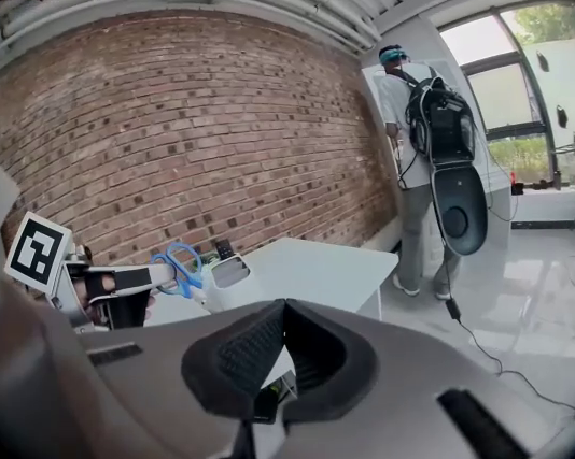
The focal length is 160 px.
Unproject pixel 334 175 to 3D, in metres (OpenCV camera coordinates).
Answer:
(0.354, -0.404, 1.158)

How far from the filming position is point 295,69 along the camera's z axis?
3.103ft

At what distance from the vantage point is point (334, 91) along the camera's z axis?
117.7cm

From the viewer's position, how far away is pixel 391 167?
4.713 ft

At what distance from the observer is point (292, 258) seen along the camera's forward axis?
593 mm

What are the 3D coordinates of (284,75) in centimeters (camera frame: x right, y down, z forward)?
(-1.9, -111.6, 89.9)

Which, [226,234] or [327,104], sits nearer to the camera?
[226,234]

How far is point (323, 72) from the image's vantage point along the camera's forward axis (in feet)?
3.649

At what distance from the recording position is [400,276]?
1.140 m

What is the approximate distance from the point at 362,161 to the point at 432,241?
3.000 feet

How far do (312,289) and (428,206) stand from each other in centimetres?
100.6

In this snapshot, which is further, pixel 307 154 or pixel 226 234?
pixel 307 154

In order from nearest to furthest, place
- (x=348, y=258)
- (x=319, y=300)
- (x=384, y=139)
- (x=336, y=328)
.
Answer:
(x=336, y=328)
(x=319, y=300)
(x=348, y=258)
(x=384, y=139)

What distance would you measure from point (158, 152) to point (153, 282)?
71.9cm

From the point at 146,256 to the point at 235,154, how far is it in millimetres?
640

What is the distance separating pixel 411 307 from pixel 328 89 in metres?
1.894

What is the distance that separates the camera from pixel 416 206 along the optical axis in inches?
34.46

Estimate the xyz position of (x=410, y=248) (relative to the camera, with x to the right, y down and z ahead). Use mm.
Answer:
(891, 150, 1015)

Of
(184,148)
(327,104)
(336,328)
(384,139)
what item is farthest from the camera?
(384,139)

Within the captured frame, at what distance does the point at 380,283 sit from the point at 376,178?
1.522 meters

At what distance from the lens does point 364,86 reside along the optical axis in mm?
1189

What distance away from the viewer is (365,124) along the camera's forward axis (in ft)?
4.696

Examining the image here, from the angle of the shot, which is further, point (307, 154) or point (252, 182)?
point (307, 154)
